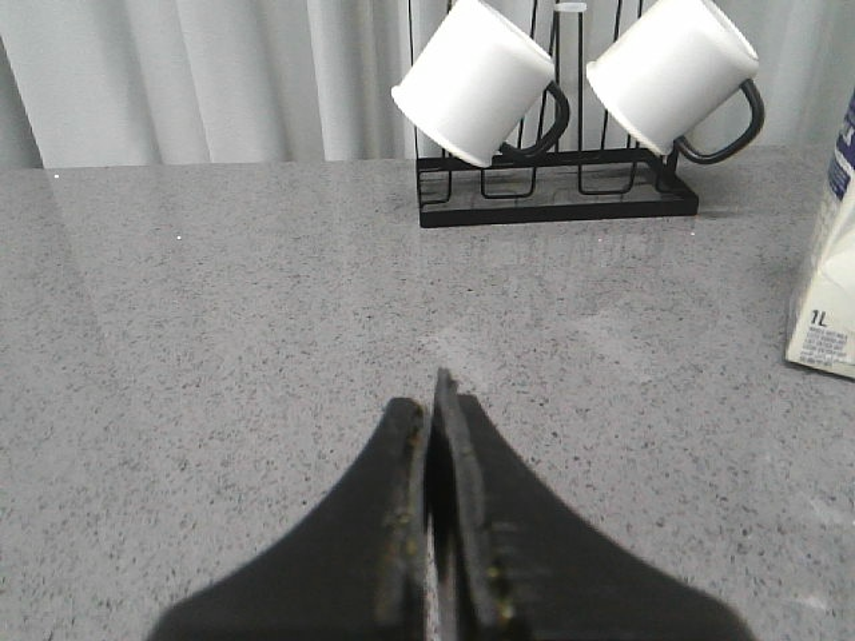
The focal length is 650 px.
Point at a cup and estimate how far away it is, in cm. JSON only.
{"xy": [478, 74], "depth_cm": 44.6}
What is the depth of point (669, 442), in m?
0.316
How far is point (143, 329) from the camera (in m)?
0.420
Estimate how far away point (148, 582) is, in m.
0.260
